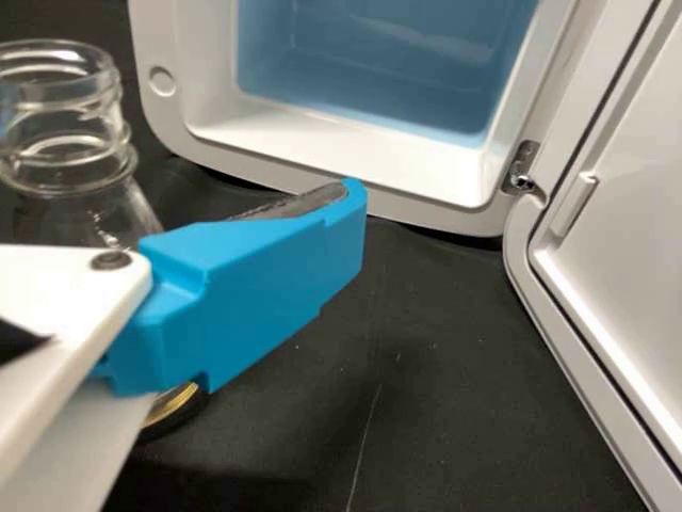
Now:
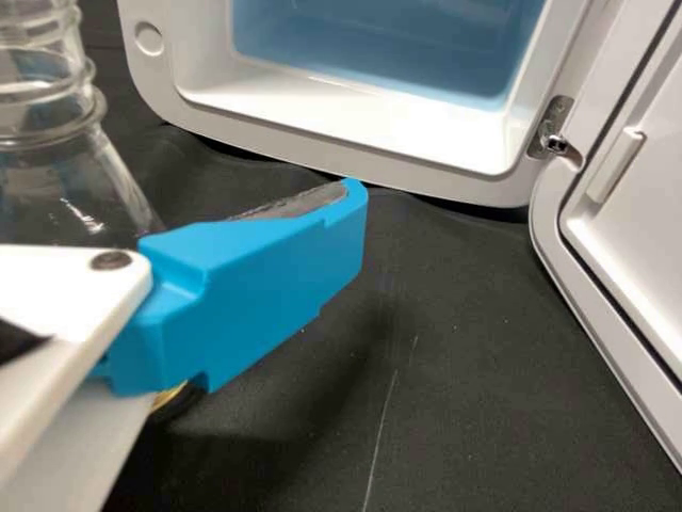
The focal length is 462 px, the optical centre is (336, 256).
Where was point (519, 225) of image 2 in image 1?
[495, 253]
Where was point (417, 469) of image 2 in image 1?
[395, 472]
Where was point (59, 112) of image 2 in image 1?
[101, 169]
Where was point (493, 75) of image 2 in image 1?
[475, 113]
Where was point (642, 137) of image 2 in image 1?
[595, 181]
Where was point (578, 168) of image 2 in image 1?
[543, 205]
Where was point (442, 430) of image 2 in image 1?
[419, 438]
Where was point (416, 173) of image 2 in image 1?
[402, 204]
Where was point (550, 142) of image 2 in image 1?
[519, 181]
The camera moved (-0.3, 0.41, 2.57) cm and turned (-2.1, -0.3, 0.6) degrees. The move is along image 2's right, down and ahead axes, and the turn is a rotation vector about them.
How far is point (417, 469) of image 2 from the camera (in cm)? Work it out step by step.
Match in image 1: (395, 472)
Lens distortion: small
With the camera's turn undone = (395, 472) rotated by (2.1, 0.3, -0.6) degrees = (399, 451)
Disparity in x = 399 − 417 = -18 px
Pixels from centre = 399 − 336 = 63 px
Depth = (focal length × move right − pixels from centre × move ahead) / disparity = (462 × (-0.3) − 63 × 2.57) / (-18) = (-138.6 − 161.91) / (-18) = -300.51 / (-18) = 16.7 cm
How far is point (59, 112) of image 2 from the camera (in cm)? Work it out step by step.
Match in image 1: (101, 169)
Lens distortion: small
With the camera's turn undone = (101, 169) rotated by (2.1, 0.3, -0.6) degrees = (101, 154)
Disparity in x = 101 − 59 = 42 px
Pixels from centre = 101 − 336 = -235 px
Depth = (focal length × move right − pixels from centre × move ahead) / disparity = (462 × (-0.3) − (-235) × 2.57) / 42 = (-138.6 − (-603.95)) / 42 = 465.35 / 42 = 11.1 cm
